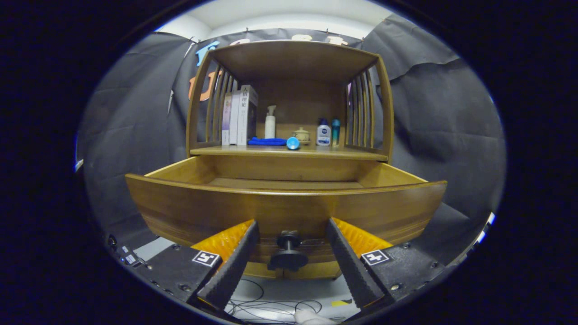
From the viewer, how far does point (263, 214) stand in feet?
0.45

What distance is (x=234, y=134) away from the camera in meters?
0.52

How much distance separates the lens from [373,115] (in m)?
0.40

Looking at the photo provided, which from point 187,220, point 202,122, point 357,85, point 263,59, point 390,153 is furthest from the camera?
point 202,122

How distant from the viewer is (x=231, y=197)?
13.2cm

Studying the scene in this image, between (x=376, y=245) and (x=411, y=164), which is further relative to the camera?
(x=411, y=164)

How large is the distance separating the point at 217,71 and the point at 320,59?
0.38 m

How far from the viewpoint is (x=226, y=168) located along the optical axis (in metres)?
0.45

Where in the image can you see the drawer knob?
(288, 253)

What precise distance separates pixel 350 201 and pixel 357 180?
1.218 feet

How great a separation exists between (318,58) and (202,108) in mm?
915

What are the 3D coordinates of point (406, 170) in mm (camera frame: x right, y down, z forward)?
(690, 39, 682)

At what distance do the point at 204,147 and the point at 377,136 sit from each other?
3.448ft

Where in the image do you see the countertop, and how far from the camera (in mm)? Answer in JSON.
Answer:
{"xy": [289, 152], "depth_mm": 332}

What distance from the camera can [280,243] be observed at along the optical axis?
0.13 m

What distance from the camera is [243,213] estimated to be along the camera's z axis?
0.14 m

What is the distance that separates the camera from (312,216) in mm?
140

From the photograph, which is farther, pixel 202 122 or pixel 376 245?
pixel 202 122

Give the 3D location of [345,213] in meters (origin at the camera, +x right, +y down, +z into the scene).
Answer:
(0.056, 0.061, 0.142)
